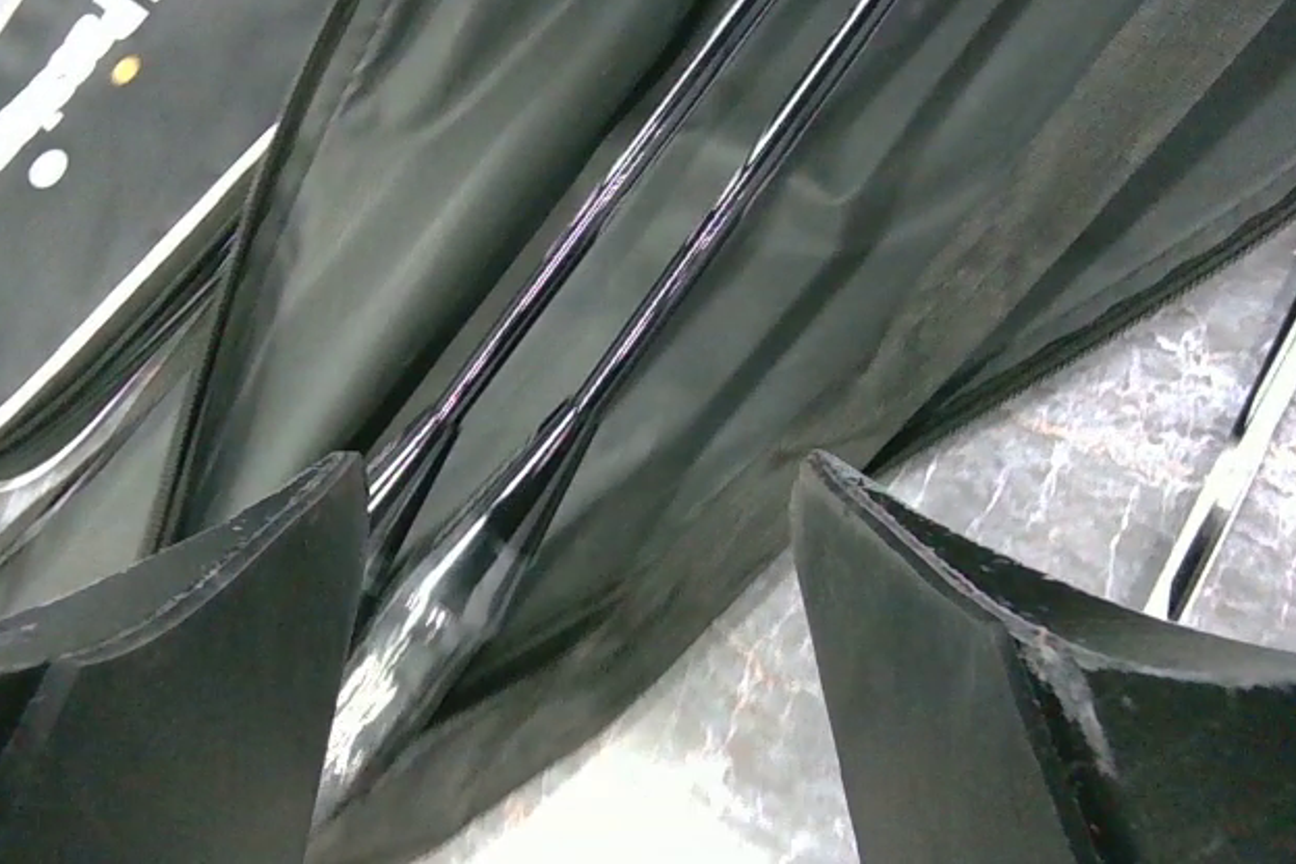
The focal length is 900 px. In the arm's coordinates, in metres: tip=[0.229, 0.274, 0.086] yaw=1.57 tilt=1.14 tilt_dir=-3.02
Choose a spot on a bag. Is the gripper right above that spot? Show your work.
Bag: pixel (1085, 125)
Where the gripper would land: (657, 508)
Error right in the picture ≈ 0.098 m
Error up in the picture ≈ 0.077 m
Picture right, in the arm's axes = (cos(yaw), sin(yaw)) = (cos(1.57), sin(1.57)) = (0.001, 1.000)
Picture up, in the arm's axes = (-sin(yaw), cos(yaw)) = (-1.000, 0.001)
Move = error right * picture right + error up * picture up = 0.098 * (0.001, 1.000) + 0.077 * (-1.000, 0.001) = (-0.077, 0.098) m
Target = tip + move = (0.229, 0.274) + (-0.077, 0.098) = (0.152, 0.372) m
Length of the move = sqrt((-0.077)^2 + 0.098^2) = 0.125 m
Lined up (within 0.02 m)? 0.125 >= 0.02, so no
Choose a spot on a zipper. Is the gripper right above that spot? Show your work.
Zipper: pixel (956, 418)
Where the gripper would land: (657, 508)
Error right in the picture ≈ 0.070 m
Error up in the picture ≈ 0.019 m
Picture right, in the arm's axes = (cos(yaw), sin(yaw)) = (cos(1.57), sin(1.57)) = (0.001, 1.000)
Picture up, in the arm's axes = (-sin(yaw), cos(yaw)) = (-1.000, 0.001)
Move = error right * picture right + error up * picture up = 0.070 * (0.001, 1.000) + 0.019 * (-1.000, 0.001) = (-0.019, 0.070) m
Target = tip + move = (0.229, 0.274) + (-0.019, 0.070) = (0.210, 0.344) m
Length of the move = sqrt((-0.019)^2 + 0.070^2) = 0.073 m
Lined up (within 0.02 m)? 0.073 >= 0.02, so no
